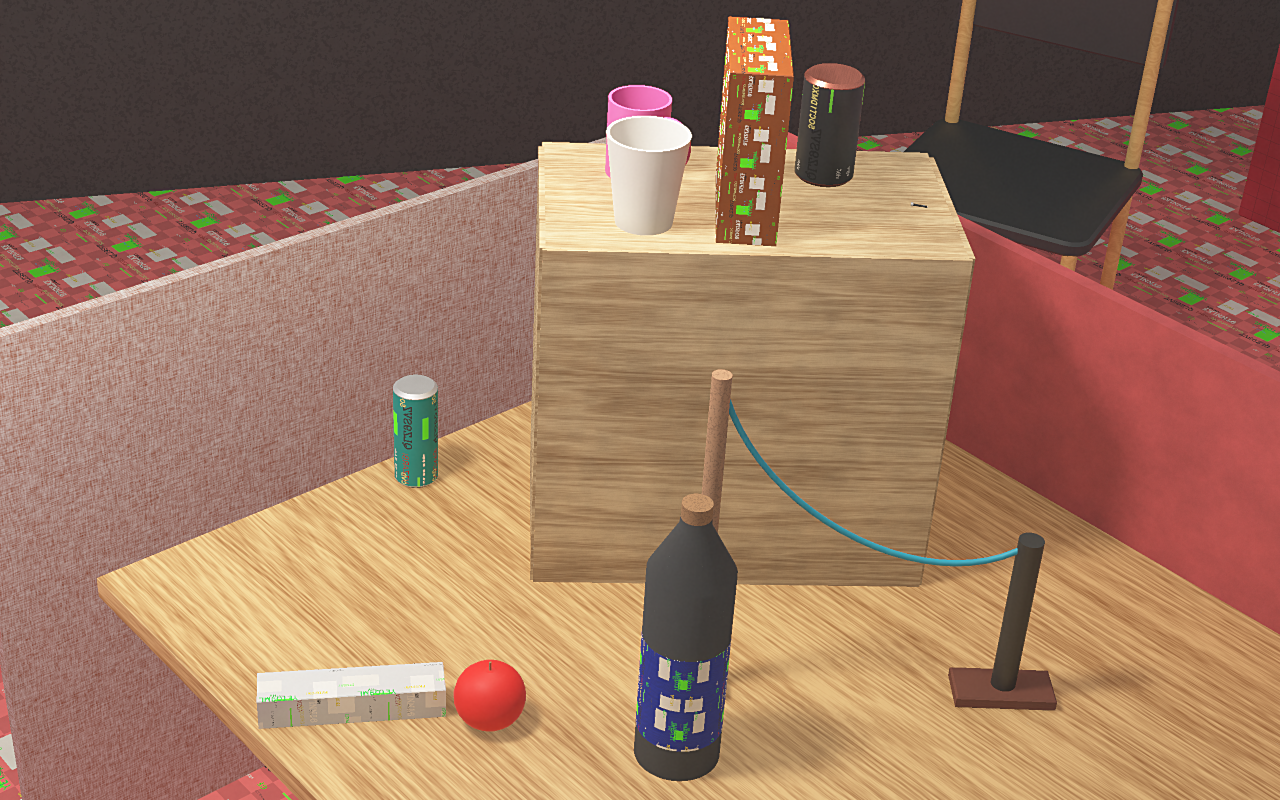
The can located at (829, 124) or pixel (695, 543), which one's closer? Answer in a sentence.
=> Of pixel (695, 543) and the can located at (829, 124), the shallower in depth is pixel (695, 543).
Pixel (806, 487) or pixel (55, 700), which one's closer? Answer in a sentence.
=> Of pixel (55, 700) and pixel (806, 487), the shallower in depth is pixel (806, 487).
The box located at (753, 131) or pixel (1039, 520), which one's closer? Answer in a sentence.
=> Of pixel (1039, 520) and the box located at (753, 131), the shallower in depth is the box located at (753, 131).
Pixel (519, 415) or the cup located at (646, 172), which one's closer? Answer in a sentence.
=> Of the cup located at (646, 172) and pixel (519, 415), the shallower in depth is the cup located at (646, 172).
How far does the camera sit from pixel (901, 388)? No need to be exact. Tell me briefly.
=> Pixel (901, 388) appears at a camera distance of 7 feet.
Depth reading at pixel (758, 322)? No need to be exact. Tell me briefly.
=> From the lens, pixel (758, 322) is about 7 feet away.
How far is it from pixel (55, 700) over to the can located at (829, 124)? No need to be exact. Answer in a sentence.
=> The distance separating pixel (55, 700) and the can located at (829, 124) is roughly 4 feet.
